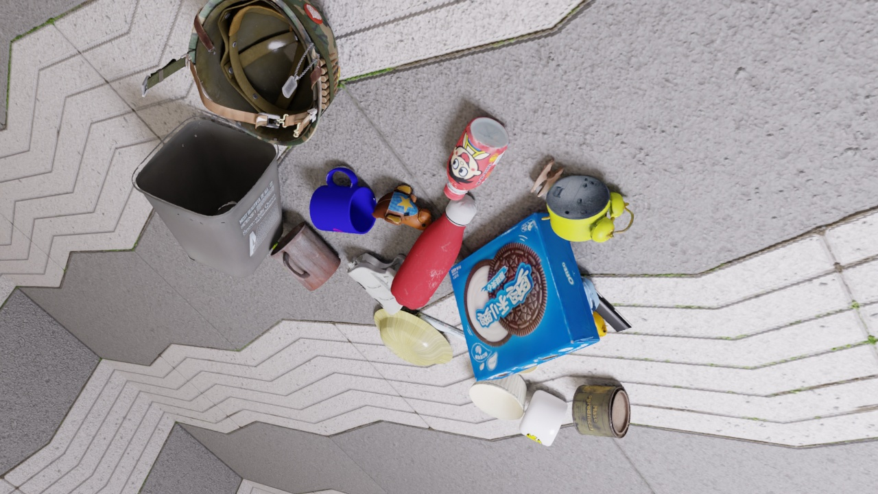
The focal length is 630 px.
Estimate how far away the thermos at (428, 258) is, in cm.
103.0
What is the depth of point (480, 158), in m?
0.856
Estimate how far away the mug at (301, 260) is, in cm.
120.0
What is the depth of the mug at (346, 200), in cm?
106.4
